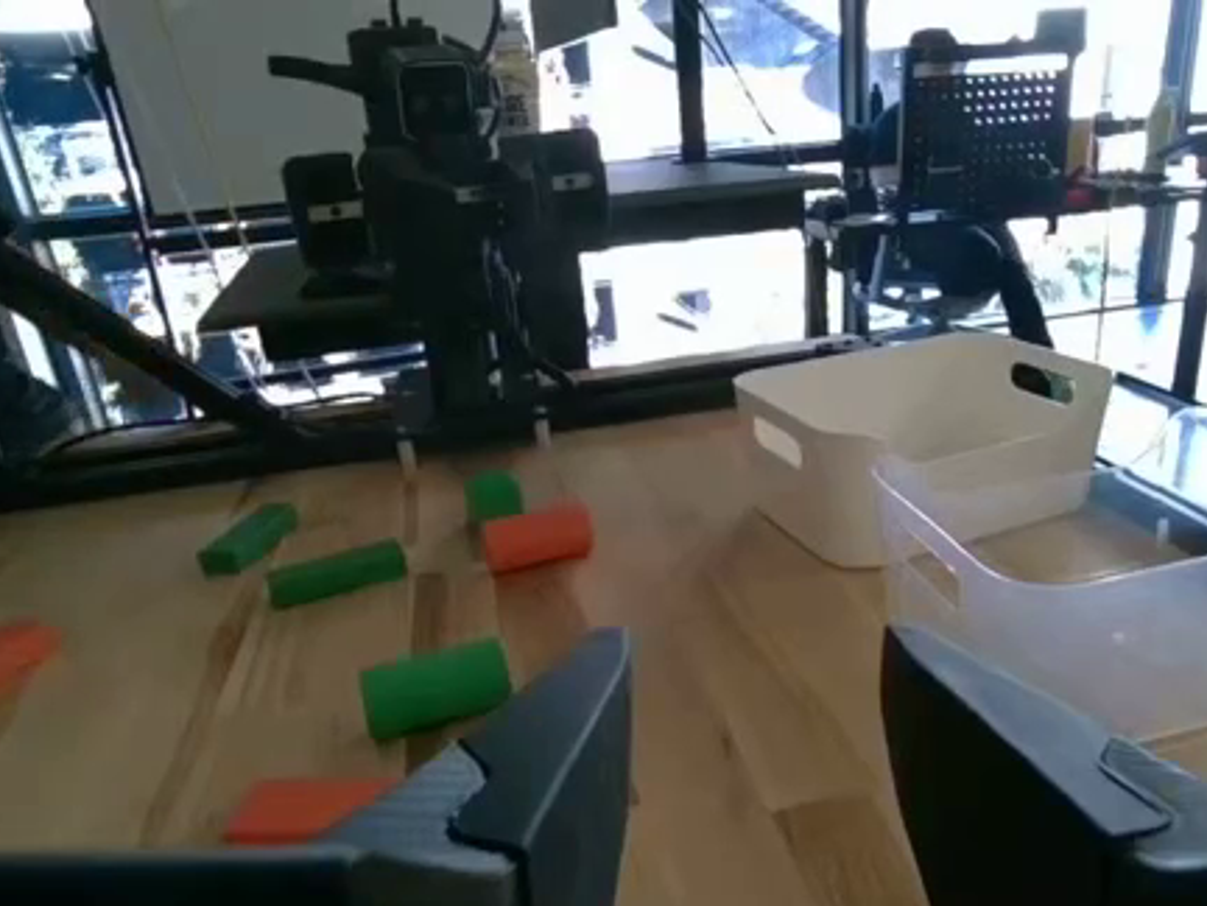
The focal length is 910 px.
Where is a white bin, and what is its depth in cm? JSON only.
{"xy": [923, 401], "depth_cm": 65.4}
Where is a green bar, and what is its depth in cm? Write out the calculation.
Position in the image: (247, 543)
Edges: (204, 571), (294, 510)
Apparent size = √((294 − 204)² + (571 − 510)²) = 109 px
True size ≈ 7.3 cm
Depth = focal length × true size / apparent size = 910 × 7.3 / 109 = 60.9 cm
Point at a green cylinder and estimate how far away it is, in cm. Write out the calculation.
Position in the image: (426, 689)
Edges: (365, 707), (506, 672)
Apparent size = √((506 − 365)² + (707 − 672)²) = 145 px
True size ≈ 6.0 cm
Depth = focal length × true size / apparent size = 910 × 6.0 / 145 = 37.7 cm
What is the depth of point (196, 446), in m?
0.723
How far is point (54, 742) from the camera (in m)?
0.401
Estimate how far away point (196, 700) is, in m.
0.424
